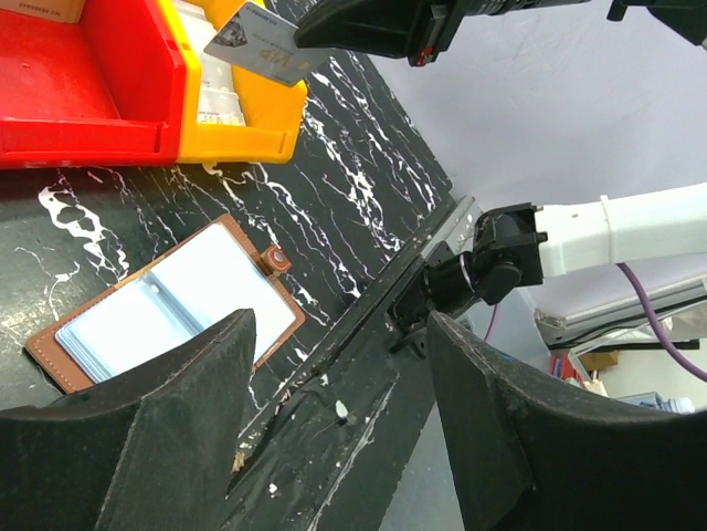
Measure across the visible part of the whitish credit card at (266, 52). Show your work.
Actual size ≈ 4.4 cm
Edges: (257, 73), (283, 20)
Apparent size = √((283 - 257)² + (73 - 20)²) = 59 px
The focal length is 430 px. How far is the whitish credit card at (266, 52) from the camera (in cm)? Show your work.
Depth = focal length · actual size / apparent size = 430 · 4.4 / 59 = 32.1 cm
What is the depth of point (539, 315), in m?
0.778
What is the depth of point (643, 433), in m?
0.044
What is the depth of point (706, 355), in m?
2.368
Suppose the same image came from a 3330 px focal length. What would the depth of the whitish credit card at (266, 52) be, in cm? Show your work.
Depth = focal length · actual size / apparent size = 3330 · 4.4 / 59 = 248.3 cm
